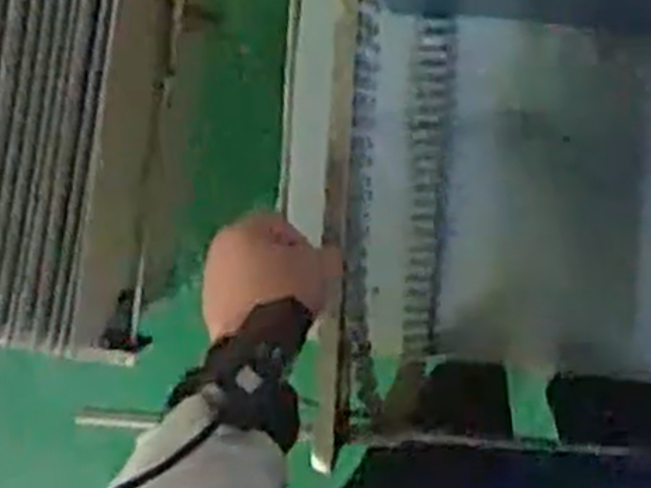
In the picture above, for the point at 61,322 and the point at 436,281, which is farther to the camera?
the point at 61,322

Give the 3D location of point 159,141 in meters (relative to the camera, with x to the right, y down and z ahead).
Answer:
(-0.200, -0.126, 1.338)

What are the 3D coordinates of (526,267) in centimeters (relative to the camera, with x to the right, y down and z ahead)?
(19.0, 2.3, 98.7)

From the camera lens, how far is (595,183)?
0.976 m

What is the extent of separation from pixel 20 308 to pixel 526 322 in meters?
0.586

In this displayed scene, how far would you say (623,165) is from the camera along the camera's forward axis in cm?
96.8

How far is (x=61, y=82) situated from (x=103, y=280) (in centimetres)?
23.0

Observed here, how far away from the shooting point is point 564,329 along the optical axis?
975 millimetres

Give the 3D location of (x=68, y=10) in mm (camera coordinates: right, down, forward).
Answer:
(-274, -253, 1195)

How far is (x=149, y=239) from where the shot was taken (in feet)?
4.447

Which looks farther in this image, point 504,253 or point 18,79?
point 18,79

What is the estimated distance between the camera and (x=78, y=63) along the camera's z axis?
1.207m

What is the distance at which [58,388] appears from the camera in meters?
1.692

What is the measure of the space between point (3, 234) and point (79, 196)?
3.60 inches

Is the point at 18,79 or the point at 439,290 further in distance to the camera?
the point at 18,79

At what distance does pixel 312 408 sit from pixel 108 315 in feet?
1.947

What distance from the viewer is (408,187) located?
98.4 cm

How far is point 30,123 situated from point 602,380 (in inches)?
26.95

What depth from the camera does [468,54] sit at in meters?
0.973

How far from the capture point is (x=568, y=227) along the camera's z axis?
0.984 metres

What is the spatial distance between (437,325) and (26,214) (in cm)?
51.3
